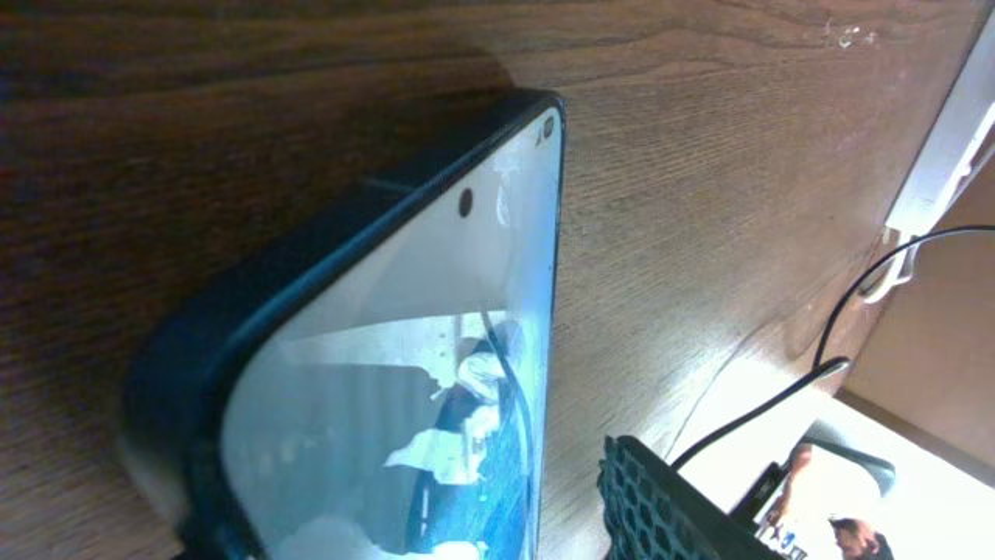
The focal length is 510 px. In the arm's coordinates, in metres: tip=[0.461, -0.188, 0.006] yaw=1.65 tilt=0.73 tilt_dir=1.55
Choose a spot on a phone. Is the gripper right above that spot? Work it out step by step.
Phone: pixel (406, 406)
Where the gripper would land: (489, 456)
Offset right in the picture ≈ -0.017 m
Offset up in the picture ≈ 0.024 m
Picture right, in the arm's axes = (cos(yaw), sin(yaw)) = (cos(1.65), sin(1.65)) = (-0.079, 0.997)
Picture up, in the arm's axes = (-sin(yaw), cos(yaw)) = (-0.997, -0.079)
Move = offset right × picture right + offset up × picture up = -0.017 × (-0.079, 0.997) + 0.024 × (-0.997, -0.079) = (-0.023, -0.019) m
Target = tip + move = (0.461, -0.188) + (-0.023, -0.019) = (0.438, -0.207) m
Length of the move = √((-0.023)² + (-0.019)²) = 0.030 m
Lined up (within 0.02 m)? 0.030 ≥ 0.02, so no
